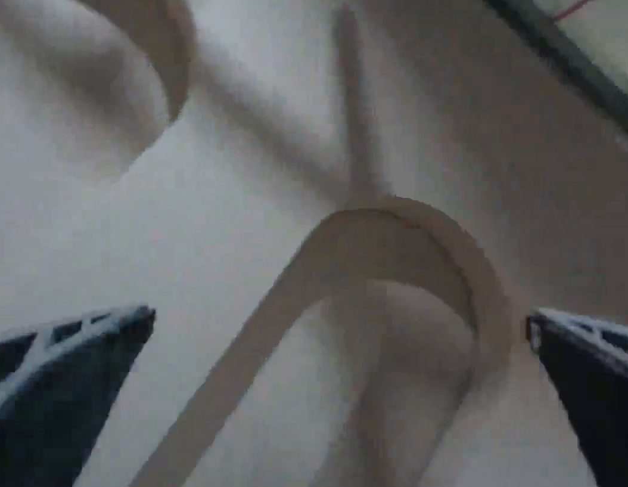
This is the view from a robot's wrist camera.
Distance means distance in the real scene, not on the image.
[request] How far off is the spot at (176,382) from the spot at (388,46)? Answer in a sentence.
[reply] Between the spot at (388,46) and the spot at (176,382), the distance is 1.24m.
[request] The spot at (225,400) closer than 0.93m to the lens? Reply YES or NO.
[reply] NO
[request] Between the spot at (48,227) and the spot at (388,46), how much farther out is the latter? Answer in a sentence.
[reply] The spot at (388,46) sits deeper in the scene than the spot at (48,227), by 0.29m.
